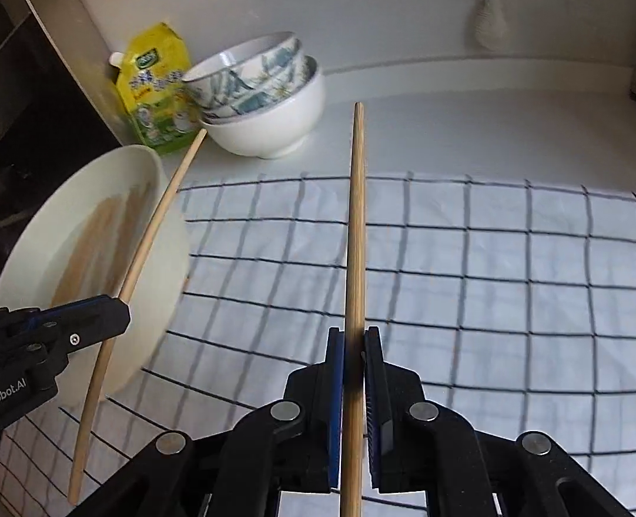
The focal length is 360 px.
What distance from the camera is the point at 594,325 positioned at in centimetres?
18.5

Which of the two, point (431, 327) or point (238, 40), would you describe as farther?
point (238, 40)

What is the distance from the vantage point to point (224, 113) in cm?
30.6

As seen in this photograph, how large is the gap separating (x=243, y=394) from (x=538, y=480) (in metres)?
0.217

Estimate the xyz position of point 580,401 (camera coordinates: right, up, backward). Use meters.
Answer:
(0.156, -0.088, -0.164)

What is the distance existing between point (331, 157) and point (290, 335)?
191 millimetres

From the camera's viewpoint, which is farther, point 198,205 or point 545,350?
point 198,205

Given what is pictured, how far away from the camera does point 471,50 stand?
32.8 centimetres

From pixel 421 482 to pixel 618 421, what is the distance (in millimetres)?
184

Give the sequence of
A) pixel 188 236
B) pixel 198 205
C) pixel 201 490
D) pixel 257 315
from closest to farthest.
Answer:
1. pixel 201 490
2. pixel 257 315
3. pixel 188 236
4. pixel 198 205

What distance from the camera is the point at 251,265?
0.302 m

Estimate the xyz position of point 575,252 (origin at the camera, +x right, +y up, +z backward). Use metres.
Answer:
(0.186, 0.005, -0.214)

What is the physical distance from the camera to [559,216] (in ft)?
0.704

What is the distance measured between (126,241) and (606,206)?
43.3cm

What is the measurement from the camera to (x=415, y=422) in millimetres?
75

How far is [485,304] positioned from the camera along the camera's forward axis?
22.2cm

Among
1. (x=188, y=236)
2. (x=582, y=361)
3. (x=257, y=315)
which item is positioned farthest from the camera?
(x=188, y=236)

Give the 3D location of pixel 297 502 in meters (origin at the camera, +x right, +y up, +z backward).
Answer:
(-0.016, -0.150, -0.187)

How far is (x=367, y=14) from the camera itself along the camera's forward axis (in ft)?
1.058

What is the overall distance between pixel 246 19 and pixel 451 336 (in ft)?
1.272

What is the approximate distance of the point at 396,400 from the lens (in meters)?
0.086

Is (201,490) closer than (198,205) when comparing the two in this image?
Yes

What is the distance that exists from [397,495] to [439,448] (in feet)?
0.479
